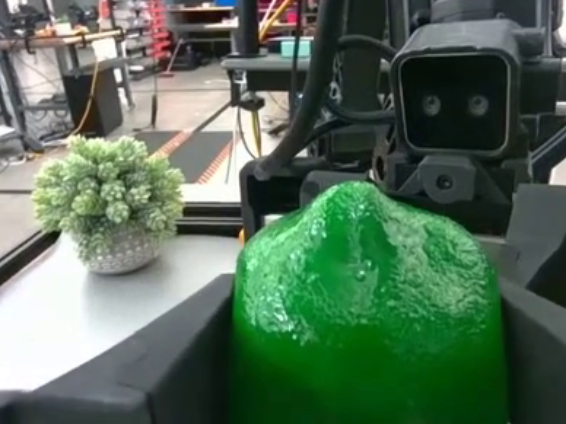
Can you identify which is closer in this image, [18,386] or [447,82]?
[447,82]

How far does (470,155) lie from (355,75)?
17.10 inches

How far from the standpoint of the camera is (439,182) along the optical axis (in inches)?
7.34

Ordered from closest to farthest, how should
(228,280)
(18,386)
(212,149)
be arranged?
(228,280) < (18,386) < (212,149)

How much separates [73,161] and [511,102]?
41.0cm

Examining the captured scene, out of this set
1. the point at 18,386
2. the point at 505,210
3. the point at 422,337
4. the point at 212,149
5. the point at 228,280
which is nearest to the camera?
the point at 422,337

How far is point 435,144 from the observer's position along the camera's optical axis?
18.9 centimetres

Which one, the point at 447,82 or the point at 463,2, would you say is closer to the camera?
the point at 447,82

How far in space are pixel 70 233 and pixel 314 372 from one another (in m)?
0.446

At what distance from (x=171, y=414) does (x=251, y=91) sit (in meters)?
1.028

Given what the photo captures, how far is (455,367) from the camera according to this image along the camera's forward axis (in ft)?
0.255

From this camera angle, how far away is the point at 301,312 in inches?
3.16

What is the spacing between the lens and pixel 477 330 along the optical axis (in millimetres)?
81

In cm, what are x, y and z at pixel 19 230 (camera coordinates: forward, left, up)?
(252.2, 134.7, -9.8)

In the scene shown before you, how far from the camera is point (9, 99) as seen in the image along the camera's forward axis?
13.083 feet

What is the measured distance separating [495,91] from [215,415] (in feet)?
0.485

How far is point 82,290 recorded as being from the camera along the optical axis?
0.490 meters

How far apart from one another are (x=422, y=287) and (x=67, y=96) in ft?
14.042

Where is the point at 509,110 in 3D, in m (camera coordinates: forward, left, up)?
(0.170, -0.085, 0.038)

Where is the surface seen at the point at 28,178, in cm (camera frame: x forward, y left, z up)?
(320.7, 165.6, 21.9)

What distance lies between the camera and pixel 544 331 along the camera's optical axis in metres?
0.075

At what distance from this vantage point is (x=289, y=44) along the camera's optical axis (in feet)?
3.250

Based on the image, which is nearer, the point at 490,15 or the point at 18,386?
the point at 490,15
